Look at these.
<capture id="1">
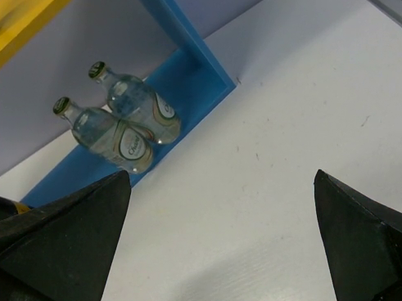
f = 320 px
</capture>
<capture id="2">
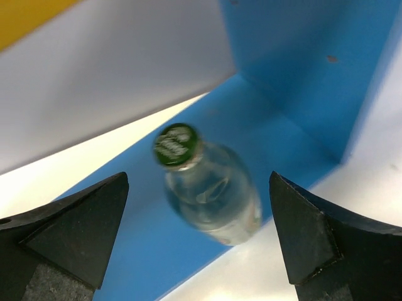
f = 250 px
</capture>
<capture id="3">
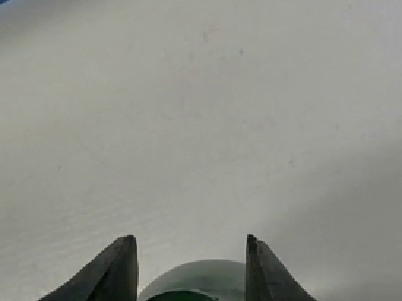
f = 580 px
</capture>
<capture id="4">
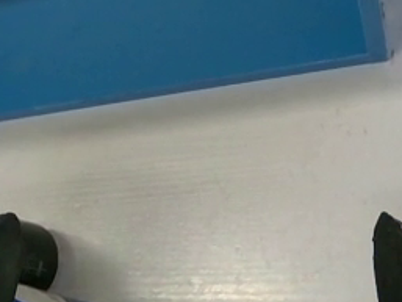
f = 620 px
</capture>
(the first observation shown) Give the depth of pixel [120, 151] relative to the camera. 492 millimeters or so.
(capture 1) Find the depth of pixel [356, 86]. The camera is 422 millimeters from pixel [356, 86].
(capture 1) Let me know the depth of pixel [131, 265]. It's roughly 480 millimeters from the lens.
